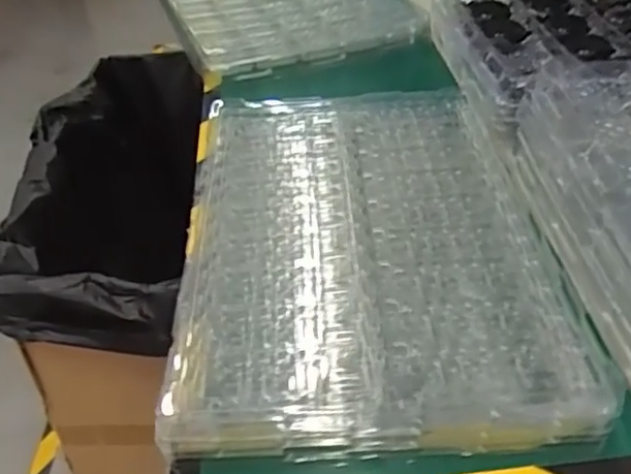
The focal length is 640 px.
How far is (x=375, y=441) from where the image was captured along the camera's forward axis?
1.231 feet

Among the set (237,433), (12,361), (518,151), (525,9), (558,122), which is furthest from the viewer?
(12,361)

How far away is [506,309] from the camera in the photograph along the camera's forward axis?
43.1 centimetres

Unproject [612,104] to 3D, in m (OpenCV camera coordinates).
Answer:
(0.259, -0.115, 0.555)

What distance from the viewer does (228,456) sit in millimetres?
379

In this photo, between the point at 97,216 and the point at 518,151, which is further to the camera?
the point at 97,216

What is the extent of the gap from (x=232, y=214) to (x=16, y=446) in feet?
3.30

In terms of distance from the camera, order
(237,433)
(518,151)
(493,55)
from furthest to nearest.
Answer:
(493,55)
(518,151)
(237,433)

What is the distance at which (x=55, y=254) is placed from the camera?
3.526 feet

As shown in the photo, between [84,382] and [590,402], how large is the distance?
64.3cm

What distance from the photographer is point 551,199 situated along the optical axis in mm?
511

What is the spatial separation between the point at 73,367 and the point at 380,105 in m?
0.50

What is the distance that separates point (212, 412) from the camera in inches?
14.63

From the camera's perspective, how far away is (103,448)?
2.943 feet

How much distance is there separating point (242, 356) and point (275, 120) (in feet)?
0.98

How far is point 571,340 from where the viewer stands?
407mm

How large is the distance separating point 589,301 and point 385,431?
0.19m

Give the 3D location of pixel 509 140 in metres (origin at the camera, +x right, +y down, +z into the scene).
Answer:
(0.189, -0.094, 0.622)

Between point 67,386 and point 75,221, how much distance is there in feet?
1.01

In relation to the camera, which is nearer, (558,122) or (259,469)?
(259,469)

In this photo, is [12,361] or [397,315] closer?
[397,315]

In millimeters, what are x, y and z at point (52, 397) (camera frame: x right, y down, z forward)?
(-344, 209, 844)

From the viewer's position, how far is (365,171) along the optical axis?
560 mm
